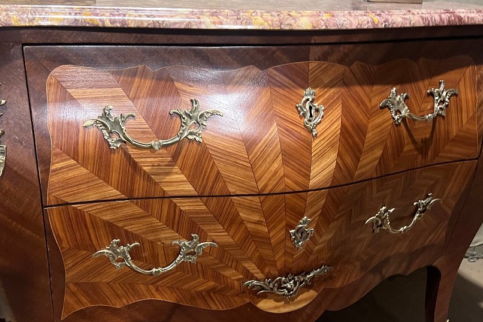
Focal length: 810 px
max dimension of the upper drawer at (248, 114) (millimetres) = 839
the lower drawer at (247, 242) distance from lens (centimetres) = 160.8
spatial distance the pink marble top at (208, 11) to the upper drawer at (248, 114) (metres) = 0.208
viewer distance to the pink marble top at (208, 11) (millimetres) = 1429
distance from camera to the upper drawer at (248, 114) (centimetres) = 151.9
